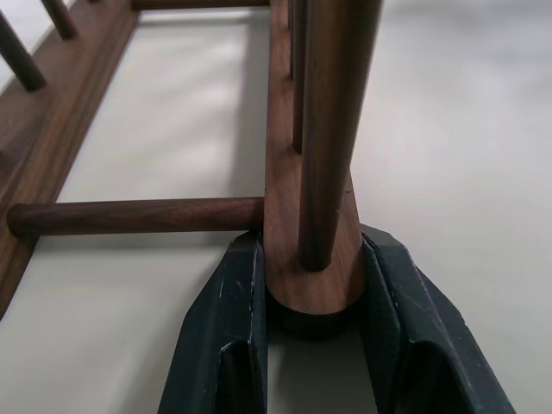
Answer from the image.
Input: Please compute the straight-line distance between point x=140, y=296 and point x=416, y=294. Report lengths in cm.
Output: 7.3
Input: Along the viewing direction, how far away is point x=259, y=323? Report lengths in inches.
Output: 2.6
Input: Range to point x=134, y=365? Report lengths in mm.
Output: 84
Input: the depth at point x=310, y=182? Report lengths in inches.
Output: 2.4
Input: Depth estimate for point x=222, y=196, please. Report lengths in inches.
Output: 4.7
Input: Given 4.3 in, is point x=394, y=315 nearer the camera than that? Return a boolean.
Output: true
